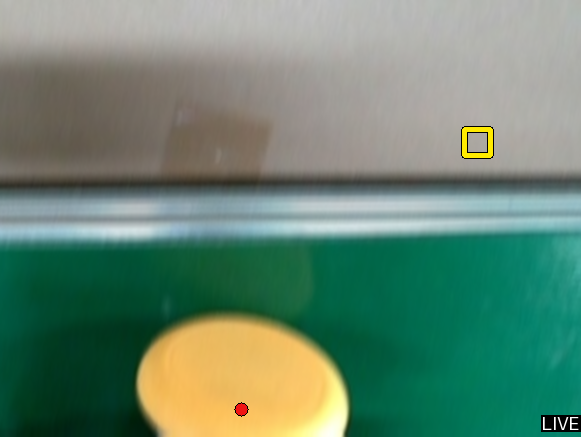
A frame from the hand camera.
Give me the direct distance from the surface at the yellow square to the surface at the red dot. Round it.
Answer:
5 inches
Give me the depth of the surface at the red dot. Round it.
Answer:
5 inches
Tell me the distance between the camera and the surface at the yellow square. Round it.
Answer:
8 inches
